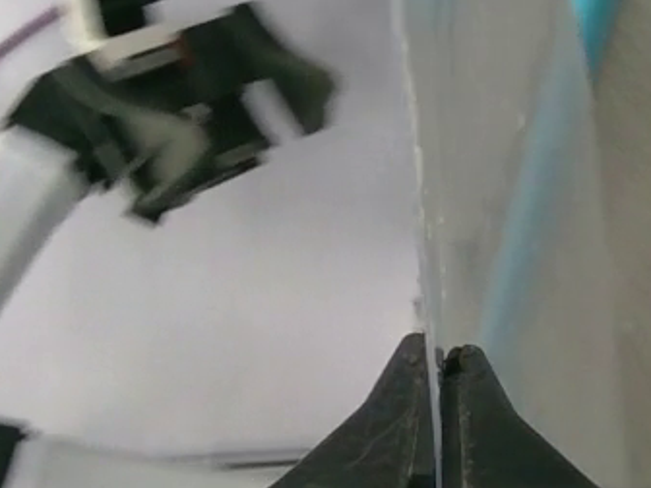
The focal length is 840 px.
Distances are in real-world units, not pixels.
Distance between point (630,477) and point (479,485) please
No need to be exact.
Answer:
Approximately 42 cm
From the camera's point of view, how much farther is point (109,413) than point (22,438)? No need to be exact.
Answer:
Approximately 36 cm
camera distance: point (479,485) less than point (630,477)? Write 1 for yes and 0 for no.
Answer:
1
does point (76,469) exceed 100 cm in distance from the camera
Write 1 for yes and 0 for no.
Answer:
0
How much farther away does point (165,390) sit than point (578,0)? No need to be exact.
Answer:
Approximately 38 cm
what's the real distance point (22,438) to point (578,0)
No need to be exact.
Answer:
Approximately 43 cm
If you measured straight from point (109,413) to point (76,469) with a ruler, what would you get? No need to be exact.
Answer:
Approximately 36 cm
